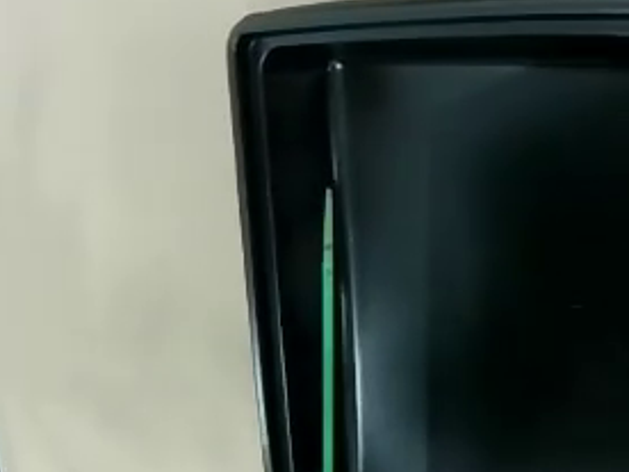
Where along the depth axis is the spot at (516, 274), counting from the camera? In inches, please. 8.0
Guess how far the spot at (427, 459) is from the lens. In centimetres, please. 23.7
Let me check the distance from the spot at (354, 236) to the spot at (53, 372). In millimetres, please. 238
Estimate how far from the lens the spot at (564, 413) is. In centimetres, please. 20.1
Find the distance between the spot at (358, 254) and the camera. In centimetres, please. 24.1
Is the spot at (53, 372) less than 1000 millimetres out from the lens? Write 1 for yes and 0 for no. 1
